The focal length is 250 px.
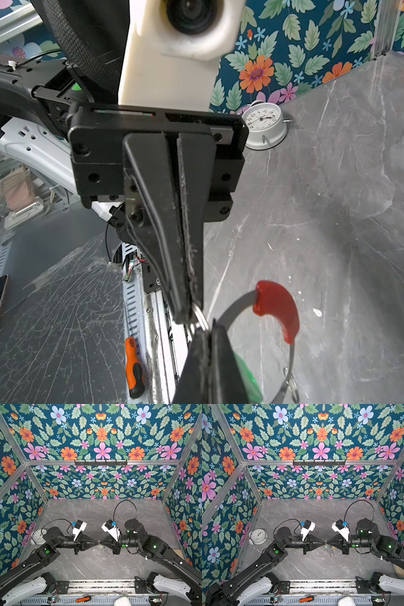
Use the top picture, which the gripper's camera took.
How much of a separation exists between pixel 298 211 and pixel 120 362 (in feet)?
1.323

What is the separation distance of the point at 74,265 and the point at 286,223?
47.9cm

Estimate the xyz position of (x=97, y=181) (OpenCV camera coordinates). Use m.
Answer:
(-0.060, -0.011, 0.145)

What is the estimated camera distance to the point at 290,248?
446mm

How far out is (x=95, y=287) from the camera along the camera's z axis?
20.99 inches

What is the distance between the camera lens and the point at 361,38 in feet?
2.292

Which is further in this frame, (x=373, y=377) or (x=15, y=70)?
(x=373, y=377)

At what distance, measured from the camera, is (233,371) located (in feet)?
0.231

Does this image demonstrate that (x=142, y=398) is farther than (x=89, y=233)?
No

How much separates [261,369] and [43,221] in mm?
673

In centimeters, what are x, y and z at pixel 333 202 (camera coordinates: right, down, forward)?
(25.2, 0.0, 46.8)

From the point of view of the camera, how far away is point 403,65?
0.625 meters

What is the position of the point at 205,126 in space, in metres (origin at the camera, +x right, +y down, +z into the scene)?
(0.003, -0.041, 0.141)

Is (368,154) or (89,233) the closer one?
(368,154)

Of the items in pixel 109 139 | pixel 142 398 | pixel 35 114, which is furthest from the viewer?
pixel 142 398

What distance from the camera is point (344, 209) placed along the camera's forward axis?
0.454 metres

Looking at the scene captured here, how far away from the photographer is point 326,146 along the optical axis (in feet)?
1.814

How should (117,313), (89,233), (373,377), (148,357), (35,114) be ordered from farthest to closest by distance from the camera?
(89,233) > (117,313) > (148,357) > (373,377) > (35,114)

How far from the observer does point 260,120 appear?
608mm

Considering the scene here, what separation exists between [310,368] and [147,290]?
0.961 feet

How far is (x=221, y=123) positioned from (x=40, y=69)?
212 mm

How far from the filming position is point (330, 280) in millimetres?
395
